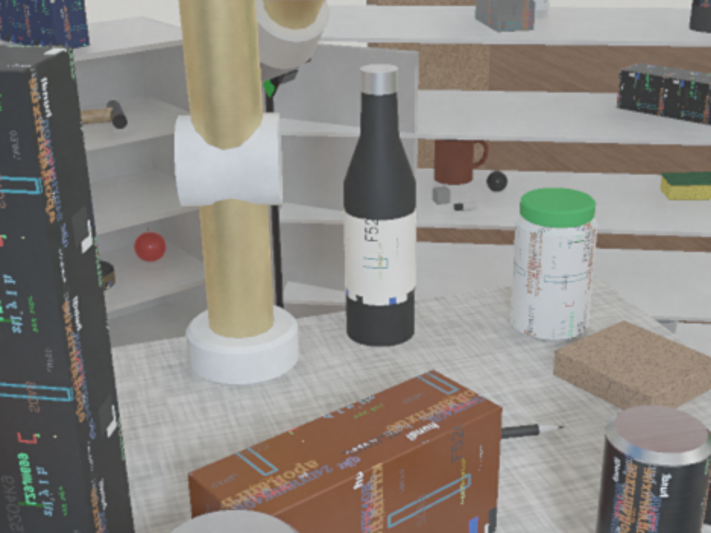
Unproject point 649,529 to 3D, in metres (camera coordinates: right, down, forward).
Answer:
(0.145, 0.130, 0.513)

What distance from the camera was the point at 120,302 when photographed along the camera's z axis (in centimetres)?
191.5

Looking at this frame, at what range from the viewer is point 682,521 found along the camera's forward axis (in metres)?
0.512

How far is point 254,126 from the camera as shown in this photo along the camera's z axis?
771mm

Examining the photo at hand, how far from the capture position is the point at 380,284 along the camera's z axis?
86.7 centimetres

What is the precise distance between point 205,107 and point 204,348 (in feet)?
0.634

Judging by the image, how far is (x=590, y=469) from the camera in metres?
0.719

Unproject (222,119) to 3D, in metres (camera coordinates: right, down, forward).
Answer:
(-0.095, -0.105, 0.755)

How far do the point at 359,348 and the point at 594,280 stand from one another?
265mm

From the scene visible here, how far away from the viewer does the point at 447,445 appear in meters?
0.594

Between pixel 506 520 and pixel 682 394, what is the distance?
20.5 centimetres

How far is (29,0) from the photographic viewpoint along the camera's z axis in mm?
1745

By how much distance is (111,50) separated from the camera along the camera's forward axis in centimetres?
175.3

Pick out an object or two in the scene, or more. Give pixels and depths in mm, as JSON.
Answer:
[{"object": "can", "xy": [647, 532], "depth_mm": 514}]
